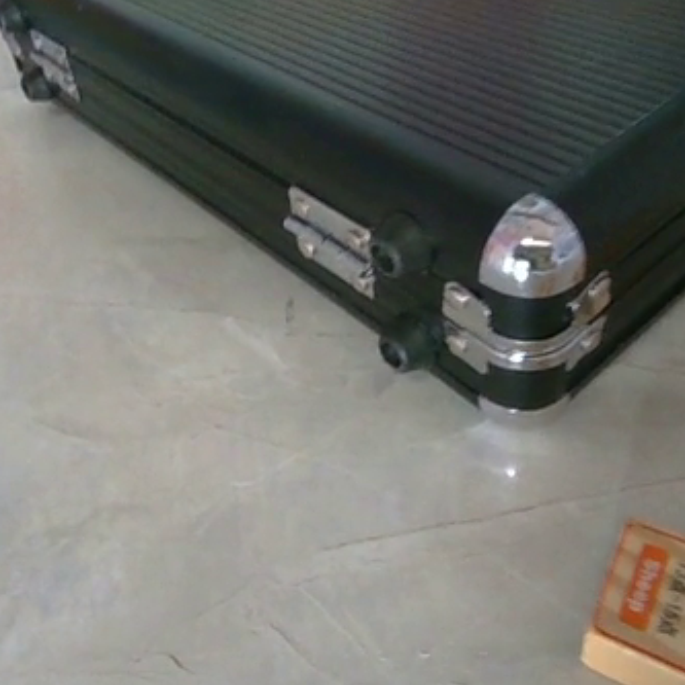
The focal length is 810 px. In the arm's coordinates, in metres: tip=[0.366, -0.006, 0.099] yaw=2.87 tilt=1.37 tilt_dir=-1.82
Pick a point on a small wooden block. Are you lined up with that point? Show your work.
Small wooden block: at (663, 605)
Spot straight below the gripper: below the picture
Gap right in the picture ≈ 0.059 m
Gap up in the picture ≈ 0.030 m
Picture right, in the arm's axes = (cos(yaw), sin(yaw)) = (cos(2.87), sin(2.87)) = (-0.963, 0.268)
Picture up, in the arm's axes = (-sin(yaw), cos(yaw)) = (-0.268, -0.963)
Move = gap right × picture right + gap up × picture up = 0.059 × (-0.963, 0.268) + 0.030 × (-0.268, -0.963) = (-0.065, -0.013) m
Target = tip + move = (0.366, -0.006) + (-0.065, -0.013) = (0.301, -0.019) m
Length of the move = √((-0.065)² + (-0.013)²) = 0.066 m
Lined up (within 0.02 m)? 0.066 ≥ 0.02, so no
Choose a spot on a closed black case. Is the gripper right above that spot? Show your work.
Closed black case: at (488, 60)
Spot straight below the gripper: below the picture
Gap right in the picture ≈ 0.046 m
Gap up in the picture ≈ 0.154 m
Picture right, in the arm's axes = (cos(yaw), sin(yaw)) = (cos(2.87), sin(2.87)) = (-0.963, 0.268)
Picture up, in the arm's axes = (-sin(yaw), cos(yaw)) = (-0.268, -0.963)
Move = gap right × picture right + gap up × picture up = 0.046 × (-0.963, 0.268) + 0.154 × (-0.268, -0.963) = (-0.086, -0.136) m
Target = tip + move = (0.366, -0.006) + (-0.086, -0.136) = (0.280, -0.142) m
Length of the move = √((-0.086)² + (-0.136)²) = 0.161 m
Lined up (within 0.02 m)? 0.161 ≥ 0.02, so no
